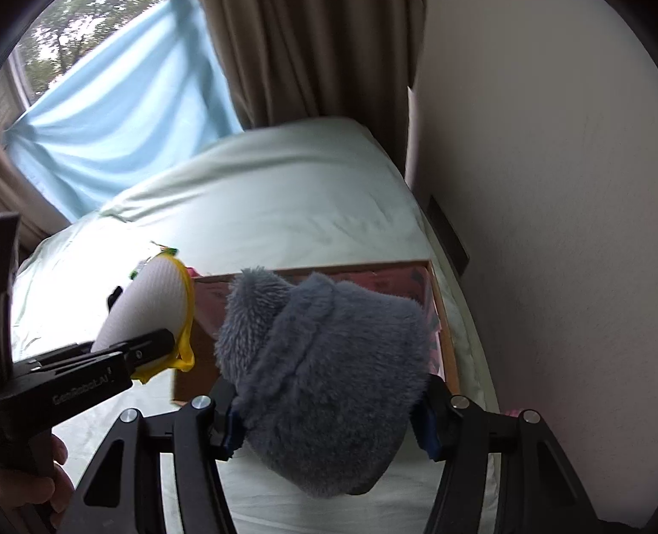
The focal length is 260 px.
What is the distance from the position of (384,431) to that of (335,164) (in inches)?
19.99

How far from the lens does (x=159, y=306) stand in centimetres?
14.2

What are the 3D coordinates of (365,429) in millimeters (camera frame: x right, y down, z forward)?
(12, 51, 71)

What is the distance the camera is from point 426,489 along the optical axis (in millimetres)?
197

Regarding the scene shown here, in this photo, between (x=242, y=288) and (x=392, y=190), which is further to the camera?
(x=392, y=190)

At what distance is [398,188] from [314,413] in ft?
1.442

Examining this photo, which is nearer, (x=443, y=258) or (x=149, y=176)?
(x=443, y=258)

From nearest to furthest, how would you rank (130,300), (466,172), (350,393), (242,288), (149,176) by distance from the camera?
1. (350,393)
2. (242,288)
3. (130,300)
4. (466,172)
5. (149,176)

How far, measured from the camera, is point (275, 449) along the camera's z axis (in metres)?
0.070

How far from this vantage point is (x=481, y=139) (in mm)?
389

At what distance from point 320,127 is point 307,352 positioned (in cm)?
60.6

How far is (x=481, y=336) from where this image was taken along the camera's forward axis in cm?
50.1

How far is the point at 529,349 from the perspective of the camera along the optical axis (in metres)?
0.344

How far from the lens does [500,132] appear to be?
329 mm

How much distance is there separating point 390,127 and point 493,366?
68.3 centimetres

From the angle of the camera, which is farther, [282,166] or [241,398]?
[282,166]

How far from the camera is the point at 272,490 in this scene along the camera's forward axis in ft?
0.708

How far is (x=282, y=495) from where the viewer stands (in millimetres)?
212

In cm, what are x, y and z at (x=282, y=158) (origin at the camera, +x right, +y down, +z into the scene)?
(-10.1, -23.6, 53.2)

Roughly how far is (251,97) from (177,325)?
2.086 ft

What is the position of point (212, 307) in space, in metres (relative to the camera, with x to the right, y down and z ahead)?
(-0.151, 0.051, 0.313)

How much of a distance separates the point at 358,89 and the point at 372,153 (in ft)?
0.944

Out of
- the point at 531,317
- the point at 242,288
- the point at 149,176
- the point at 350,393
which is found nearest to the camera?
the point at 350,393
